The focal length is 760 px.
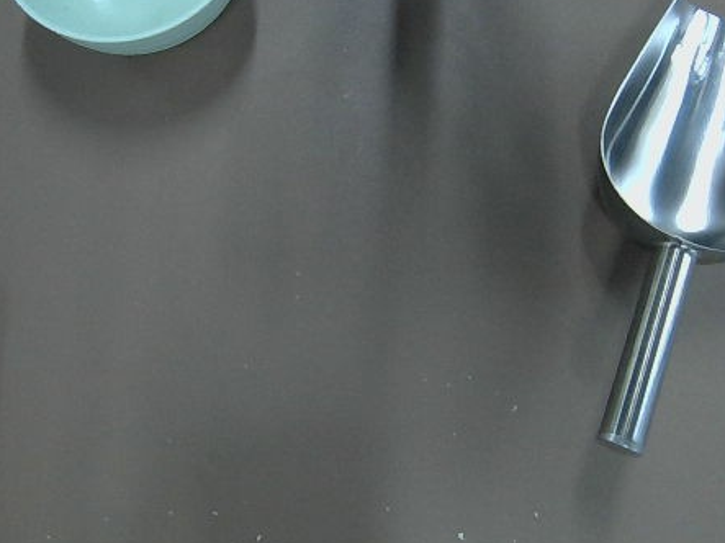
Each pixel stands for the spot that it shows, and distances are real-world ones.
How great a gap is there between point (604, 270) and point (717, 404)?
8.1 centimetres

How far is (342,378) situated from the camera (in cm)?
38.3

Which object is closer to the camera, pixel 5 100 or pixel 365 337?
pixel 365 337

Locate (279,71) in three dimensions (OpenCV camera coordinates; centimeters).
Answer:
(-4.6, -11.1, 41.2)

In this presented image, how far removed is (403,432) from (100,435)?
0.502ft

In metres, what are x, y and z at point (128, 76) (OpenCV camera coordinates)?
(-0.132, -0.110, 0.414)

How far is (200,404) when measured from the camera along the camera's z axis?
15.08 inches

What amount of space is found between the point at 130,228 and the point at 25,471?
13.5 centimetres

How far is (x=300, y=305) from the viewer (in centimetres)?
39.0

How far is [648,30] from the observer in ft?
1.345

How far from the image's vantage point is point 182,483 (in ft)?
1.236

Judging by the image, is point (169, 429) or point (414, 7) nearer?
point (169, 429)

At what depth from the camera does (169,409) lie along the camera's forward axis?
383 millimetres

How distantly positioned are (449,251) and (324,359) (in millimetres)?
84

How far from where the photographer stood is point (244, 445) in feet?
1.244

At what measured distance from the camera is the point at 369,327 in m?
0.387

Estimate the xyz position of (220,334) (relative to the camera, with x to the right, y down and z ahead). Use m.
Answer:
(-0.074, 0.033, 0.389)

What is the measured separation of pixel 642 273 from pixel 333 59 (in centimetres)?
19.6

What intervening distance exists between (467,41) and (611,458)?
0.226m

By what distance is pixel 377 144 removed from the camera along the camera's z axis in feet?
1.323
